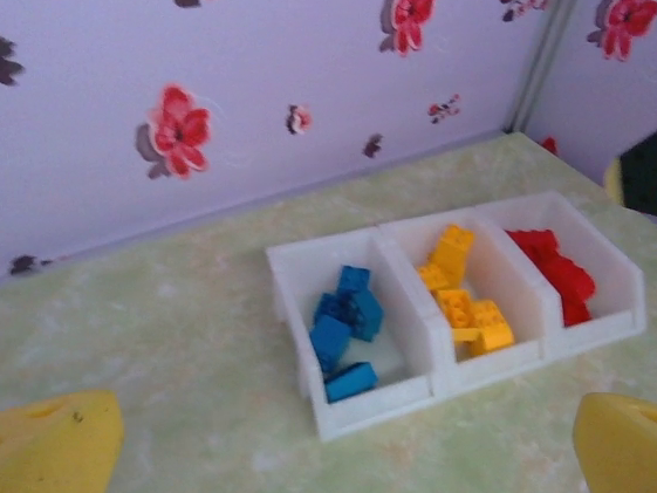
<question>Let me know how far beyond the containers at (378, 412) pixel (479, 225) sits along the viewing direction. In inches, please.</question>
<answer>4.5</answer>
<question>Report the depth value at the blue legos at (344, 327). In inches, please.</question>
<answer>17.7</answer>
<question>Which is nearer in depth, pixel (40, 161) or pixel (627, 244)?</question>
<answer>pixel (40, 161)</answer>
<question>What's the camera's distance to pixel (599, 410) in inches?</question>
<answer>3.3</answer>
